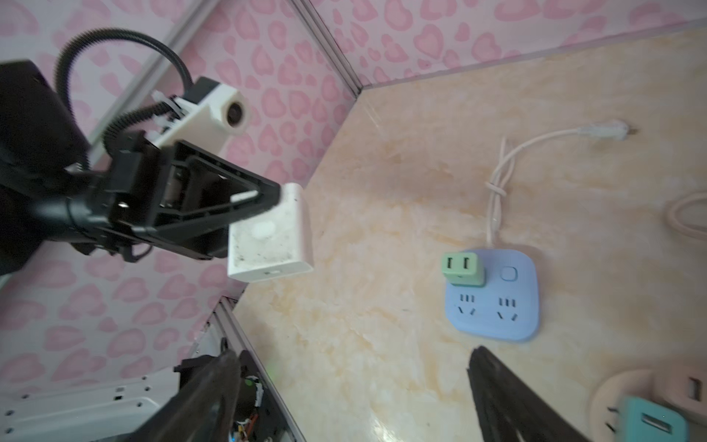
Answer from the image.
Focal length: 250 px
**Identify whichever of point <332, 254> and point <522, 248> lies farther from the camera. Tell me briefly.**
My answer is point <332, 254>.

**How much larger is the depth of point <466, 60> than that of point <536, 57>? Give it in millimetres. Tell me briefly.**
Approximately 108 mm.

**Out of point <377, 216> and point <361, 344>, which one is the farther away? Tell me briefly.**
Point <377, 216> is farther.

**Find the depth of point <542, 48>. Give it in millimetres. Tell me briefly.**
Maybe 454 mm.

